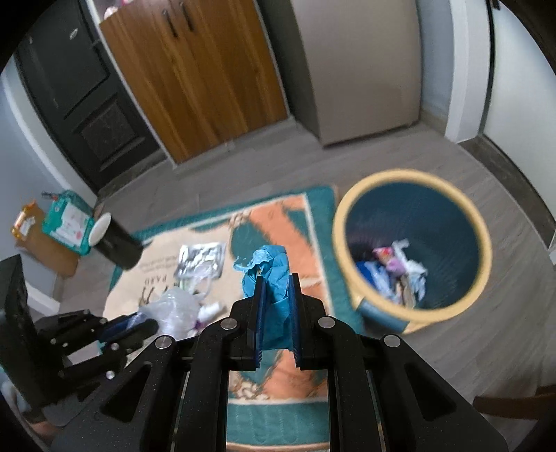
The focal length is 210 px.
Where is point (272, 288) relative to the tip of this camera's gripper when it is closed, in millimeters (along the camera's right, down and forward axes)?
(-4, -1, -4)

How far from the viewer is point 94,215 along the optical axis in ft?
3.724

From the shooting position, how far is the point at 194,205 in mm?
845

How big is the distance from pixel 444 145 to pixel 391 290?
80.5cm

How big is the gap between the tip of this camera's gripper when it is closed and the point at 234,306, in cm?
4.2

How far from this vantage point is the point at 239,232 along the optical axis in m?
0.379

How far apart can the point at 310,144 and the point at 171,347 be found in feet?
3.090

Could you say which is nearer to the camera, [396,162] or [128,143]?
[396,162]

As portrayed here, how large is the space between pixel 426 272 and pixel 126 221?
1299mm

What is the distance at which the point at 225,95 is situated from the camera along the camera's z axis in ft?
2.480

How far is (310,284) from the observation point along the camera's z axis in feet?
0.943

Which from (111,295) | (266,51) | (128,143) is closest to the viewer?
(111,295)

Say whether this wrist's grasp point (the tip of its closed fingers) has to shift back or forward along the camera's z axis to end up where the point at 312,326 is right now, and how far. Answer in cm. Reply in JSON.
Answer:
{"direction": "back", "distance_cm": 4.9}

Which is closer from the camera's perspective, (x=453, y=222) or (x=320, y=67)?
(x=453, y=222)

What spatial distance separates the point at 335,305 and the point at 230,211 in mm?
265

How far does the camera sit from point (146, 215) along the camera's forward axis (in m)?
0.916

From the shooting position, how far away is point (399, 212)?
1.235ft

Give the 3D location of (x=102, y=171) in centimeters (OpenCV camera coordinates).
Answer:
(-138.9, -46.2, 121.3)

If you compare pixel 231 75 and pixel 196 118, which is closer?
pixel 231 75

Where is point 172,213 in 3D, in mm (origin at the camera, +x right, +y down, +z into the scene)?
(-466, -73, 856)

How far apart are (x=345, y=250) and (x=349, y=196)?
0.315 feet

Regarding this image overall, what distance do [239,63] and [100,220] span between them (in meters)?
0.759

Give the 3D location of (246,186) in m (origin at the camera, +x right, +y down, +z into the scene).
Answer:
(-0.127, -0.170, 0.823)

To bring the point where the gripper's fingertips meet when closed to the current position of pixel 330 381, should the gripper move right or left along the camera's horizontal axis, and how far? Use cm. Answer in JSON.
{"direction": "right", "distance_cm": 1.7}

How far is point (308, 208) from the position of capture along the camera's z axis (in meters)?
0.362

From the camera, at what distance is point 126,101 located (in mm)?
947

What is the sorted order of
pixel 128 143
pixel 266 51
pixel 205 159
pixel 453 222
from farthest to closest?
pixel 128 143
pixel 205 159
pixel 266 51
pixel 453 222
